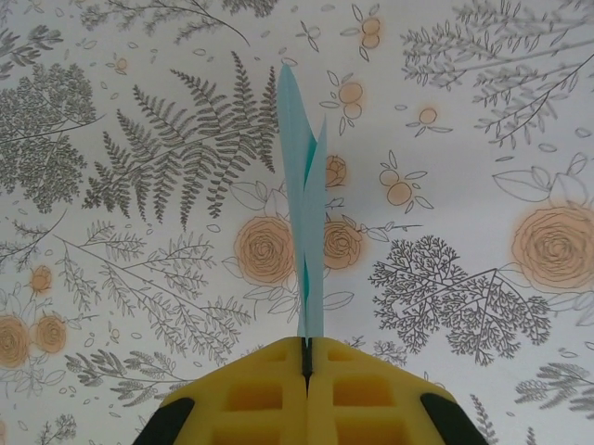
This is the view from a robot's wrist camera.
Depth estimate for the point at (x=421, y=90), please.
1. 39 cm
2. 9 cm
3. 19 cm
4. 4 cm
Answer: 3. 19 cm
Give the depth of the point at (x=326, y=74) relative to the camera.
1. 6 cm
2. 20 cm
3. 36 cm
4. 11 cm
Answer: 2. 20 cm
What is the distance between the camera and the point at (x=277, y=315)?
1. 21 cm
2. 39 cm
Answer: 1. 21 cm
